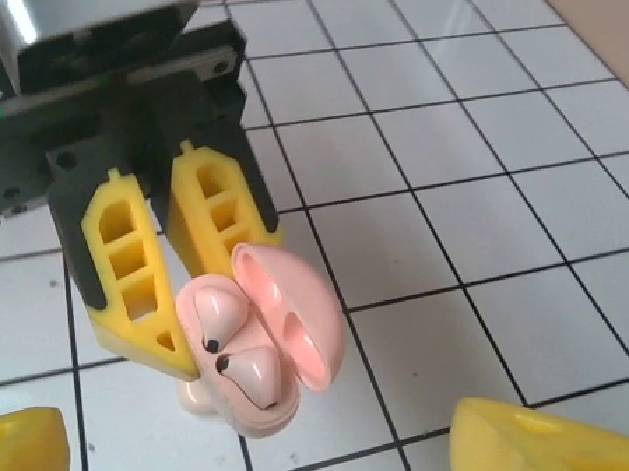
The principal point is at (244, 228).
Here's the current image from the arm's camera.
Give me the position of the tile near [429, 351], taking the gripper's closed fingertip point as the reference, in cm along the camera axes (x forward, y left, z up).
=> [31.1, -13.4, -5.6]
